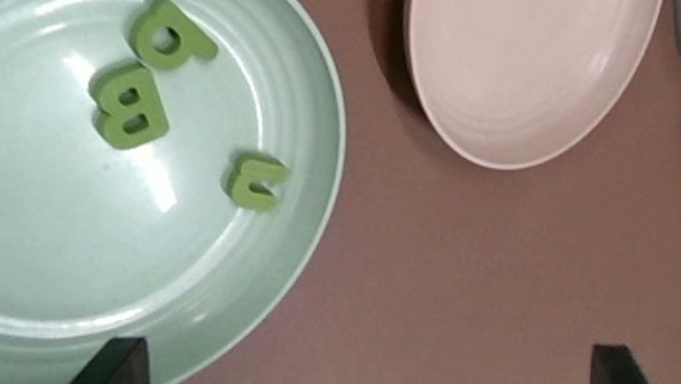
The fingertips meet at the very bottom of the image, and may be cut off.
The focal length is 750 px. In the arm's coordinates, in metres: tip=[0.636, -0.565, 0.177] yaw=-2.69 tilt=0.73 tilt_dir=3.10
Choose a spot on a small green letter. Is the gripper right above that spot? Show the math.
Small green letter: pixel (132, 118)
Where the gripper would land: (113, 122)
Offset right in the picture ≈ 0.008 m
Offset up in the picture ≈ -0.002 m
Picture right, in the arm's axes = (cos(yaw), sin(yaw)) = (cos(-2.69), sin(-2.69)) = (-0.900, -0.436)
Picture up, in the arm's axes = (-sin(yaw), cos(yaw)) = (0.436, -0.900)
Move = offset right × picture right + offset up × picture up = 0.008 × (-0.900, -0.436) + (-0.002) × (0.436, -0.900) = (-0.008, -0.002) m
New position = tip + move = (0.636, -0.565) + (-0.008, -0.002) = (0.628, -0.567) m
Length of the move = √((-0.008)² + (-0.002)²) = 0.008 m
Lined up (within 0.02 m)? 0.008 < 0.02, so yes
